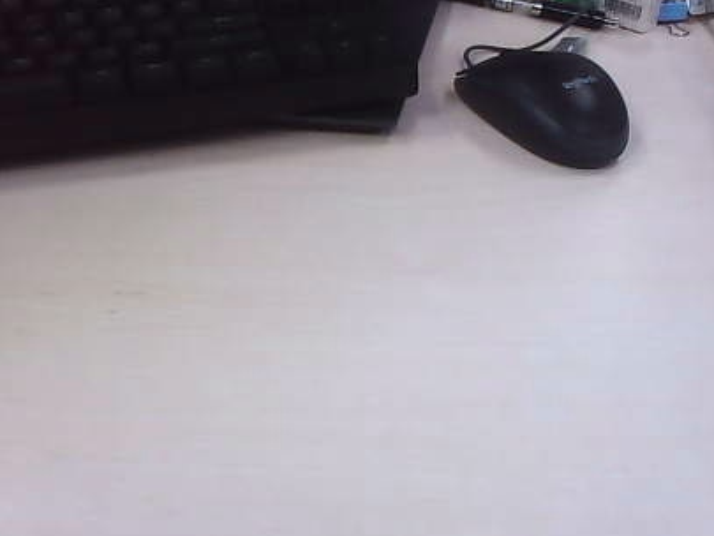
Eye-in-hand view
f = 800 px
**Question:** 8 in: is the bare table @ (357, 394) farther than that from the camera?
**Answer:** Yes

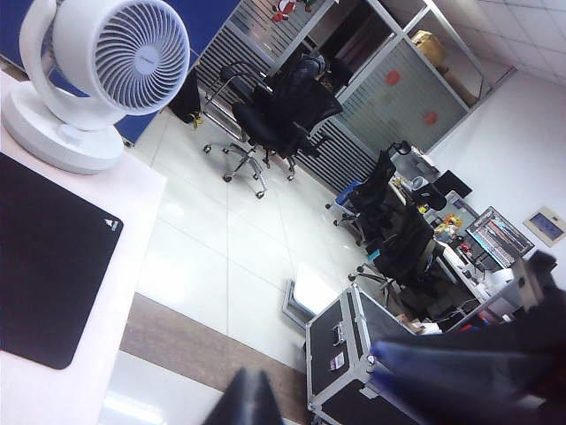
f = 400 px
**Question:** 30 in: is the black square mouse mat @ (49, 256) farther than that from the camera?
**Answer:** No

